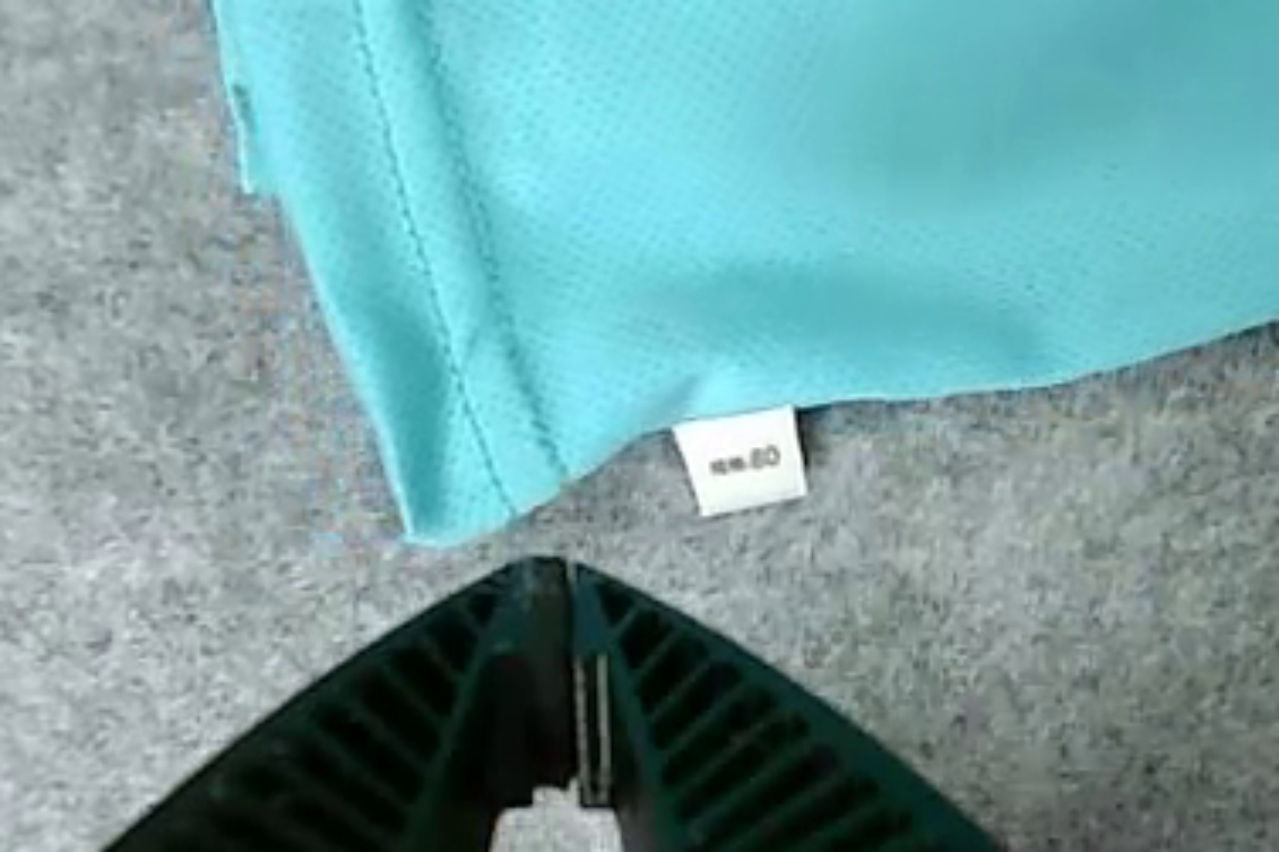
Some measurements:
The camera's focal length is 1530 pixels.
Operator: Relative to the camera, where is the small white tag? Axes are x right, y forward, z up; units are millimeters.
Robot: [14, 193, -13]
